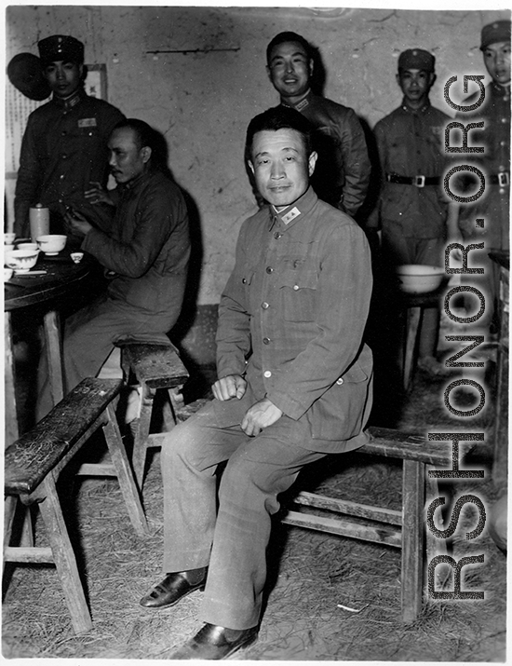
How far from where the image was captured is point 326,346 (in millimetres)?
2309

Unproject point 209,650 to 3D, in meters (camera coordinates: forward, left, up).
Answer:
(2.17, 0.14, -0.98)

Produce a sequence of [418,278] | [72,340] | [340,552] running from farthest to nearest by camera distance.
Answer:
1. [418,278]
2. [72,340]
3. [340,552]

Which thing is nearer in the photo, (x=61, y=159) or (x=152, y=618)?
(x=152, y=618)

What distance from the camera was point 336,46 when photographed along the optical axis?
17.3ft

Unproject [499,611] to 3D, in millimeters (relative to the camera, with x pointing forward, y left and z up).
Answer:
(2537, -873, -998)

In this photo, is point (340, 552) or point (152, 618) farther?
point (340, 552)

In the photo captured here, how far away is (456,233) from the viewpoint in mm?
5469

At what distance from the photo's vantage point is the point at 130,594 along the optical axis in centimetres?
263

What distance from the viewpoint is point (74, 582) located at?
2.35 metres

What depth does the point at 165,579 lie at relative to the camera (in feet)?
8.38

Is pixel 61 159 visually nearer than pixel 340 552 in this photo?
No

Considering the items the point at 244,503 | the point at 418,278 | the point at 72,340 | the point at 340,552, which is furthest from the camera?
the point at 418,278

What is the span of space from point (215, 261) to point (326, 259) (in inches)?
130

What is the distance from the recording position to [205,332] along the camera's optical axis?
5664 millimetres

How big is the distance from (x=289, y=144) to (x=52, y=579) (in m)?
1.86

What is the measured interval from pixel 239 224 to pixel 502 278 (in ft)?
8.74

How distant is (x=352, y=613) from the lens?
2.52 metres

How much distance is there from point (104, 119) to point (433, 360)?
9.84 feet

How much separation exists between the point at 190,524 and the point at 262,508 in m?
0.36

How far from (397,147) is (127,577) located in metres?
3.76

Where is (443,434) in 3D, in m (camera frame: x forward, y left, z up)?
(2.42, -0.64, -0.35)

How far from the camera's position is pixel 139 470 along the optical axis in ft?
10.8
